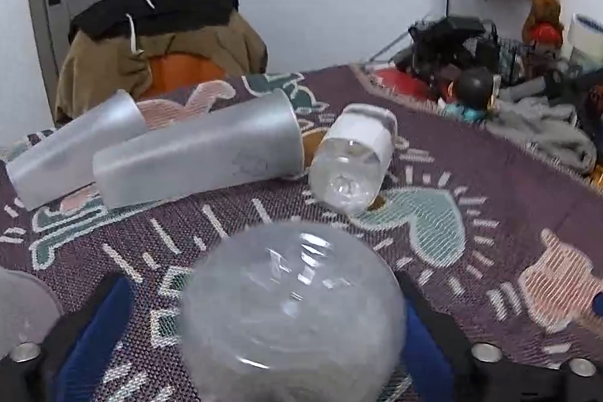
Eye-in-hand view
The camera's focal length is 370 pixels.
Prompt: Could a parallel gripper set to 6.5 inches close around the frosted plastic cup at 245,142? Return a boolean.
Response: true

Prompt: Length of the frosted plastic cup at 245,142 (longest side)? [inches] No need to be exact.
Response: 7

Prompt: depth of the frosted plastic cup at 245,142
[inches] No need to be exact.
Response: 13

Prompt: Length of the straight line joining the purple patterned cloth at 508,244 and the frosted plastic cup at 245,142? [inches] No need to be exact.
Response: 10

